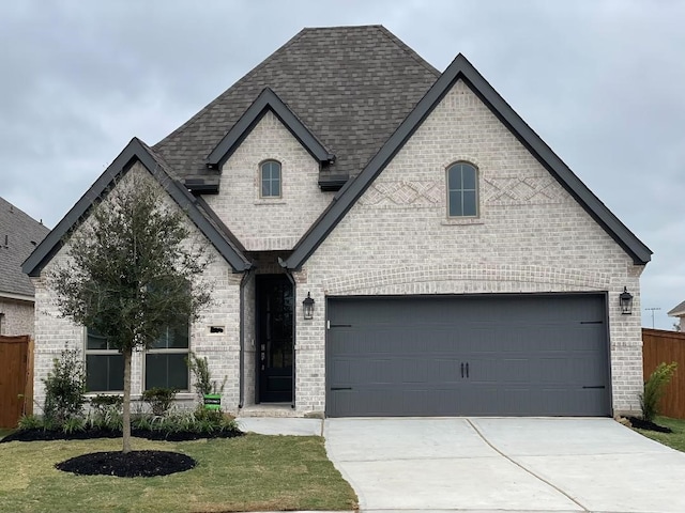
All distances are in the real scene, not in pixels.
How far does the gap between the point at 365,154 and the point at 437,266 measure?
11.4 feet

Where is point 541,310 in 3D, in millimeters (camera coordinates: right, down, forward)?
(3896, 1061, 14992)

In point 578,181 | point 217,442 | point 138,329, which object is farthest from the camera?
point 578,181

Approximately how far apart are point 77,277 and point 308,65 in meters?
10.0

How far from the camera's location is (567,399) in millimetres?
14805

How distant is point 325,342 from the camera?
14.9 metres

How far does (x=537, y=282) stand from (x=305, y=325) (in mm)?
4581

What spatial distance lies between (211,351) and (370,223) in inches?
156

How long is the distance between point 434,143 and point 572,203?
9.58 feet

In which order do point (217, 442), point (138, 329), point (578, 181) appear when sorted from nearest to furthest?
point (138, 329)
point (217, 442)
point (578, 181)

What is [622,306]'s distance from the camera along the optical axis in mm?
14586

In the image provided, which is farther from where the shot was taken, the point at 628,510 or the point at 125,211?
the point at 125,211

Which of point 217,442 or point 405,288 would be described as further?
point 405,288

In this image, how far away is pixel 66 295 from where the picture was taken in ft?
35.0

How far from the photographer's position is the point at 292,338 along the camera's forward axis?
53.9ft

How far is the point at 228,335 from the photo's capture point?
14.7 meters

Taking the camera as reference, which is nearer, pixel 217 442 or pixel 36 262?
pixel 217 442

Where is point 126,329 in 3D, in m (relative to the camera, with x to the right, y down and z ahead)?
(-2.90, 0.99, 10.27)

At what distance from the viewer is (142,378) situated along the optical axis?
14.7 metres

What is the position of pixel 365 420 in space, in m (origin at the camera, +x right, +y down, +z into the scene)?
(0.44, 3.13, 14.57)

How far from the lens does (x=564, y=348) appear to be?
14906 millimetres

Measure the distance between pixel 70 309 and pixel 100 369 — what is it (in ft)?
15.8

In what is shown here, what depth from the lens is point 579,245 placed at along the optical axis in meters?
14.8
